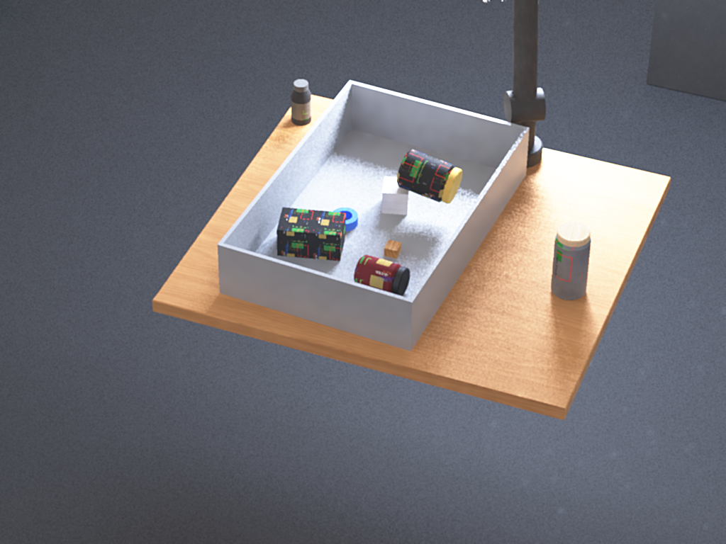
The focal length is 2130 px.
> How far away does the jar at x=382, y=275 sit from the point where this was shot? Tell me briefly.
Roughly 13.3 ft from the viewpoint.
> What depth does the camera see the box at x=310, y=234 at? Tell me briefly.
About 13.5 ft.
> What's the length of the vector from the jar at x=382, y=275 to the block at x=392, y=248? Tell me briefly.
Around 0.4 ft, point to point.
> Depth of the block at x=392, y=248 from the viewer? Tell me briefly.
It's 13.6 ft away.
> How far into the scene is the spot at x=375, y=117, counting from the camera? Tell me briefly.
It's about 14.6 ft away.
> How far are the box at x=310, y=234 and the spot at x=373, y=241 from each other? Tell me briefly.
roughly 0.5 ft
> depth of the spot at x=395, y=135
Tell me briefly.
Around 14.6 ft.
